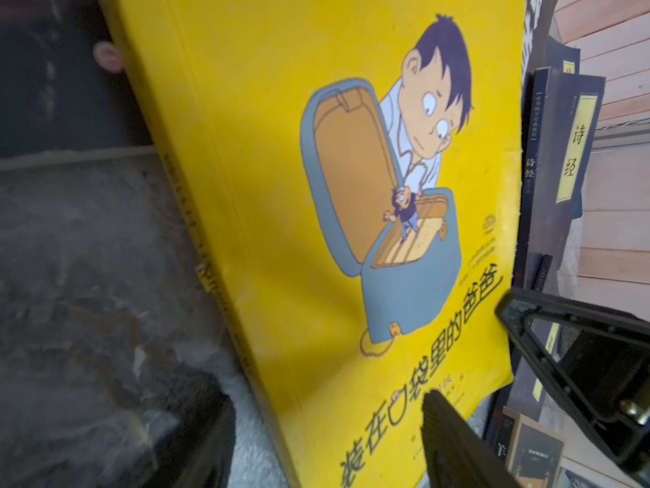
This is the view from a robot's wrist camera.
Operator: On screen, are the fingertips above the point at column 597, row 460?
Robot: yes
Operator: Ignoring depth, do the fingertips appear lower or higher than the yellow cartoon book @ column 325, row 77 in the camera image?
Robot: lower
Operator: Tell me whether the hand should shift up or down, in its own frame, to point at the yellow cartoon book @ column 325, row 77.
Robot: up
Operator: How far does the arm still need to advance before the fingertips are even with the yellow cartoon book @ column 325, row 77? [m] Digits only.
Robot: 0.027
